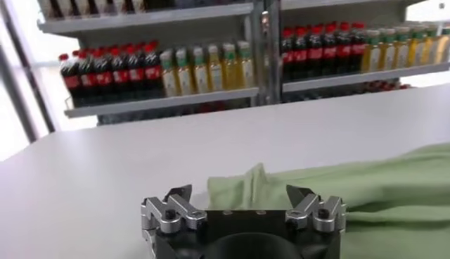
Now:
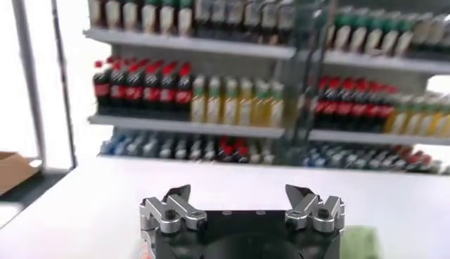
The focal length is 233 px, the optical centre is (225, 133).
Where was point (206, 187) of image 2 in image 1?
[157, 136]
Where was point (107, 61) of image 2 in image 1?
[74, 54]
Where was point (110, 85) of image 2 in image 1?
[79, 75]
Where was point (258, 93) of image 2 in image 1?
[226, 56]
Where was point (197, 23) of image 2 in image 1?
out of view
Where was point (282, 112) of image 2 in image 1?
[253, 70]
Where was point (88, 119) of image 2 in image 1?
[65, 112]
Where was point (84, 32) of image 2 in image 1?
[39, 26]
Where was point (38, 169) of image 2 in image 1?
hidden
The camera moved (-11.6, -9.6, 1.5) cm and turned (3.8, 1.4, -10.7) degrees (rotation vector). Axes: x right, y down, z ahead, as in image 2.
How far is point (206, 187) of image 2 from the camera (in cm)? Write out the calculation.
Same point in image 1: (157, 136)
Lens distortion: small
With the camera's turn undone = (157, 136) rotated by (-3.8, -1.4, 10.7) degrees = (150, 138)
Parallax in x = 150 − 206 = -56 px
Pixels from centre = 150 − 225 = -75 px
Depth = (focal length × move right − pixels from centre × move ahead) ÷ parallax = (233 × (-11.6) − (-75) × 1.5) ÷ (-56) = (-2702.8 − (-112.5)) ÷ (-56) = -2590.3 ÷ (-56) = 46.3 cm
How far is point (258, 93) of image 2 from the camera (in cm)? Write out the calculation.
Same point in image 1: (226, 56)
Lens distortion: small
With the camera's turn undone = (226, 56) rotated by (-3.8, -1.4, 10.7) degrees = (233, 74)
Parallax in x = 233 − 258 = -25 px
Pixels from centre = 233 − 225 = 8 px
Depth = (focal length × move right − pixels from centre × move ahead) ÷ parallax = (233 × (-11.6) − 8 × 1.5) ÷ (-25) = (-2702.8 − 12) ÷ (-25) = -2714.8 ÷ (-25) = 108.6 cm
